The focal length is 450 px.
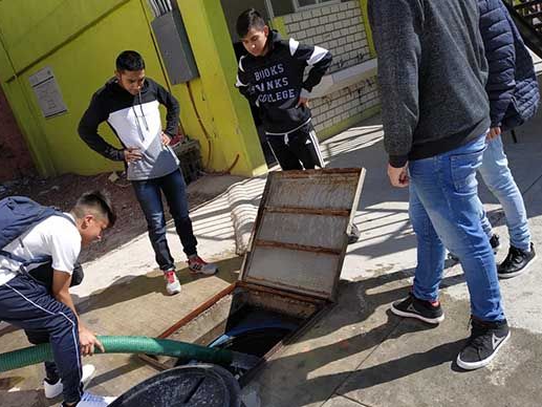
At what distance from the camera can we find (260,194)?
5.23m

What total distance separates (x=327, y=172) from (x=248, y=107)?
3057 millimetres

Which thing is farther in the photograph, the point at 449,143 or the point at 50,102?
the point at 50,102

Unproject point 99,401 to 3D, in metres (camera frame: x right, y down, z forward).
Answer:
(-0.96, 1.10, 2.48)

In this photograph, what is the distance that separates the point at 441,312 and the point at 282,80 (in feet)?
6.67

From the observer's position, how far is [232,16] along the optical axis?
32.2ft

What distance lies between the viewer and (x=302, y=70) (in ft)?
11.5

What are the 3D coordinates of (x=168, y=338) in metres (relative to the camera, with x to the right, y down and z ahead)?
(-0.73, 0.95, 3.16)

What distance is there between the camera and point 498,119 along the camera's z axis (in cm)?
228

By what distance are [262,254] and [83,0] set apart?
5914mm

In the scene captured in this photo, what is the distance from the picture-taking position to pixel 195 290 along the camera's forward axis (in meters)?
3.67

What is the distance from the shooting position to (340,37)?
7.52 metres

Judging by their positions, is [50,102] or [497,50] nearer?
[497,50]

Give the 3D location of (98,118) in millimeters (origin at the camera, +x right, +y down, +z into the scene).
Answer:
(-1322, -652, 3392)

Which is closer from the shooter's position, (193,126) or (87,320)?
(87,320)

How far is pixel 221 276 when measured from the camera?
3770 mm

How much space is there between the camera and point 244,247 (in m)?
4.04

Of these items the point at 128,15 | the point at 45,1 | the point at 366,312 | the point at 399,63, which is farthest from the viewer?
the point at 45,1

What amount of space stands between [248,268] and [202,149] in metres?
3.48

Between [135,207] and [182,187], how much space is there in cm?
317

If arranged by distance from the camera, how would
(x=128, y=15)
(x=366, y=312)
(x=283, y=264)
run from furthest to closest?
(x=128, y=15), (x=283, y=264), (x=366, y=312)

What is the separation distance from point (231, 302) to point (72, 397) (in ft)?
4.25

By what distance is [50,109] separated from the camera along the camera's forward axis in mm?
9650
